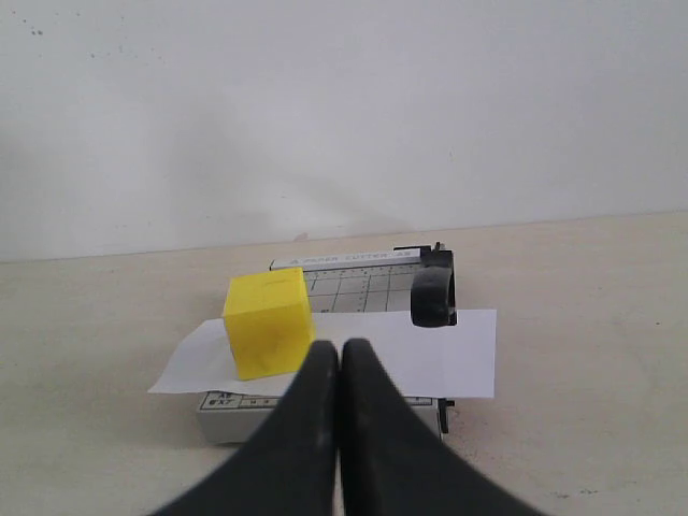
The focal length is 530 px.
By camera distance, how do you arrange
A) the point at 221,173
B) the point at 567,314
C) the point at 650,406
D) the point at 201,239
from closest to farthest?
the point at 650,406 < the point at 567,314 < the point at 221,173 < the point at 201,239

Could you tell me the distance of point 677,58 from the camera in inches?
21.69

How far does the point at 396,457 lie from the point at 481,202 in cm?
61.5

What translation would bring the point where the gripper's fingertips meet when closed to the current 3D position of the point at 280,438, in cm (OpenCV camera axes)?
(-0.9, -0.3, -4.3)

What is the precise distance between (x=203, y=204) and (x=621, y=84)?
53.2 cm

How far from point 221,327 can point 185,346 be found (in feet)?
0.116

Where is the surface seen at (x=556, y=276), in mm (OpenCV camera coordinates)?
(217, 41, 541)

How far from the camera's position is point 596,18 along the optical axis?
0.548m

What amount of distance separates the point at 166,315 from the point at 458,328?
352mm

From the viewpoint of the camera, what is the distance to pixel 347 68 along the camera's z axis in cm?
61.6

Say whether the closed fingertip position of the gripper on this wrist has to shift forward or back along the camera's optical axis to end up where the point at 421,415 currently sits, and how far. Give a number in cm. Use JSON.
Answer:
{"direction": "forward", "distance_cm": 24.0}

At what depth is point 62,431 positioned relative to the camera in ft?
1.508

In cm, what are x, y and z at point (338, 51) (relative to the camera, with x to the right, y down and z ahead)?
(-0.5, -21.2, 60.9)

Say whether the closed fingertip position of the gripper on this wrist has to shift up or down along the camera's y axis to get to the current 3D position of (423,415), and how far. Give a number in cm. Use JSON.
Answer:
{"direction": "down", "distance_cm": 8.9}

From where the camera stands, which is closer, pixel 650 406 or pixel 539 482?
pixel 539 482

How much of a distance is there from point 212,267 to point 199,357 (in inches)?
10.55

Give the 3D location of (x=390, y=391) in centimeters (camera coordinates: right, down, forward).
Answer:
(0.8, 2.7, 9.2)

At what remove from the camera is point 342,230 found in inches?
28.13

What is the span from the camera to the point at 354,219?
27.71 inches

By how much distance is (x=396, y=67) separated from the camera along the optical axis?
0.606 m

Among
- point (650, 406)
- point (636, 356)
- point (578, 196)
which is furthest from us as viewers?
point (578, 196)

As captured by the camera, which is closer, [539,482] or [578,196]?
[539,482]

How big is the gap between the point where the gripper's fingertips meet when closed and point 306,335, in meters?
0.287

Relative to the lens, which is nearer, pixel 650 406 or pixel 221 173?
pixel 650 406

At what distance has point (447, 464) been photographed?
7.1 centimetres

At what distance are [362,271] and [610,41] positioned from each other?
350 mm

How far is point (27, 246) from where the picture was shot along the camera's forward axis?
32.65 inches
